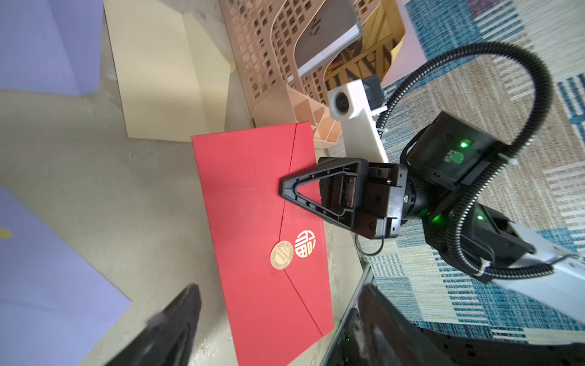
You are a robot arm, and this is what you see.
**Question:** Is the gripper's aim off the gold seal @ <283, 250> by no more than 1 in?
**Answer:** no

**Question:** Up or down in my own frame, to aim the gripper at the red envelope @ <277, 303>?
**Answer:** down

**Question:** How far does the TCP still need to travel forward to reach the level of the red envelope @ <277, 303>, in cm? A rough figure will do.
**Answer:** 7 cm

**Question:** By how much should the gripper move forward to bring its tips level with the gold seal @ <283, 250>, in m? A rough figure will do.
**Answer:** 0.09 m

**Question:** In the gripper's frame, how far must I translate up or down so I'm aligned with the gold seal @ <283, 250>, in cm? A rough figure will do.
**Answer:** down: 7 cm

